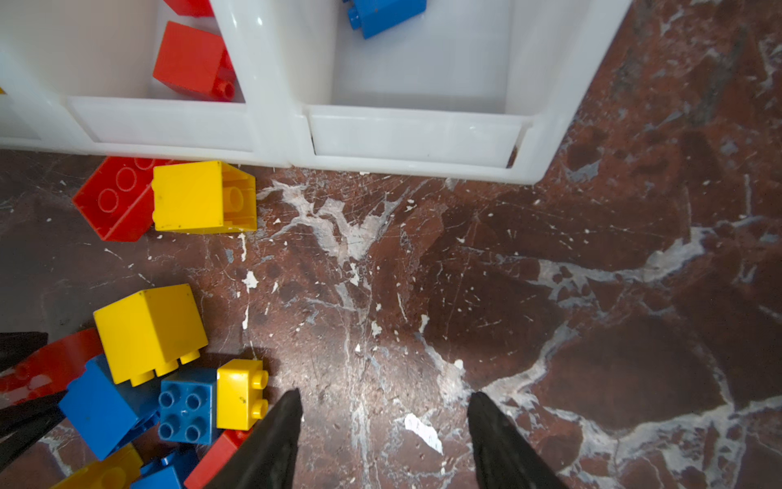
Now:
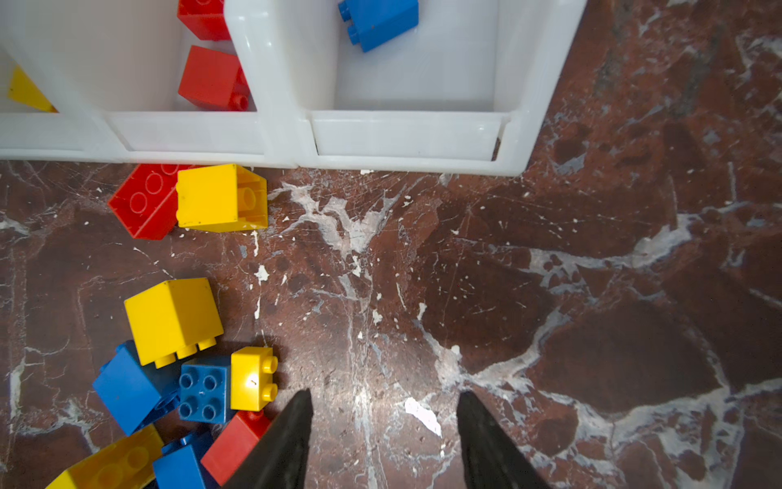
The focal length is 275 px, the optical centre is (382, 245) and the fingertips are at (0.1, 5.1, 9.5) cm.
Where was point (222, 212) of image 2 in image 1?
[206, 215]
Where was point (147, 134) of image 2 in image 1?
[116, 123]
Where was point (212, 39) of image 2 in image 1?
[192, 15]
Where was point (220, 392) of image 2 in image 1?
[205, 411]
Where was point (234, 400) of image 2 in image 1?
[221, 418]
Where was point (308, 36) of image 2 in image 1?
[305, 17]
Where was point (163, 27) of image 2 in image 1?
out of view
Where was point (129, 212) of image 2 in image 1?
[98, 211]
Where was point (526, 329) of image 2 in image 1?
[532, 343]
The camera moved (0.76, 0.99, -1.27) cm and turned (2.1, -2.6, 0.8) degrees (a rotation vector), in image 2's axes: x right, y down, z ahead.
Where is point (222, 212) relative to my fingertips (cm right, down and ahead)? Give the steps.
Same point in image 1: (206, 215)
Lens distortion: small
Without the rotation = (206, 215) rotated by (-2.1, 2.6, -0.8) degrees = (223, 228)
Parallax in y = 228 - 212 = 16 px
Pixels from centre = 228 - 245 = -17 px
Depth = (focal length × move down - pixels from centre × move ahead) / parallax = (275 × 0.99 - (-17) × (-1.27)) / 16 = (272.25 - 21.59) / 16 = 250.66 / 16 = 15.7 cm
Right of the camera = (x - centre x) × depth / focal length = (222 - 382) × 15.7 / 275 = -9.1 cm
Down from the camera = (y - centre y) × depth / focal length = (212 - 245) × 15.7 / 275 = -1.9 cm
Offset = (right, down, depth) - fingertips = (-9.1, -1.9, 15.7) - (0.1, 5.1, 9.5) = (-9.2, -7.0, 6.2) cm
Would the fingertips close on that exact spot? no
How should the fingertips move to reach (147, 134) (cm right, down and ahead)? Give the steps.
Same point in image 1: (116, 123)
Lens distortion: small
Without the rotation = (116, 123) rotated by (-2.1, 2.6, -0.8) degrees = (141, 143)
Parallax in y = 143 - 134 = 9 px, too small to triangulate
Depth by eye ≈ 15.9 cm
Right of the camera ≈ -13.6 cm
Down from the camera ≈ -6.0 cm
Offset = (right, down, depth) - fingertips = (-13.6, -6.0, 15.9) - (0.1, 5.1, 9.5) = (-13.7, -11.1, 6.4) cm
Would the fingertips close on that exact spot? no
